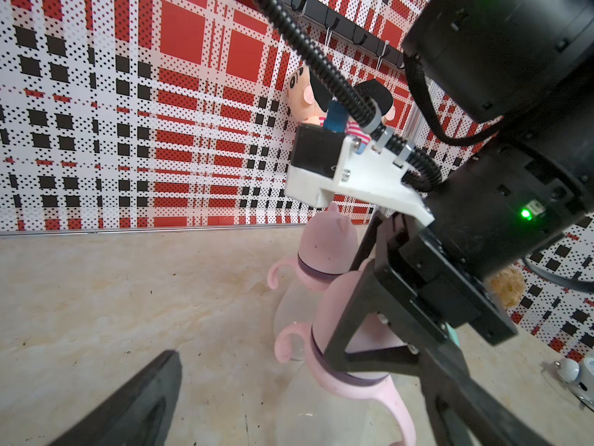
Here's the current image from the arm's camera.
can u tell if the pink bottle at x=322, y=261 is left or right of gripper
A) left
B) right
B
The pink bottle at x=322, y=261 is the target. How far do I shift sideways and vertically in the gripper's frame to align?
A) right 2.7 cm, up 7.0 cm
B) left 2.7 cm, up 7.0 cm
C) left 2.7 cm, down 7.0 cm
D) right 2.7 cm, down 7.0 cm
D
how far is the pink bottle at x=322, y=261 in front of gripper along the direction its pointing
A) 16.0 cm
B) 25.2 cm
A
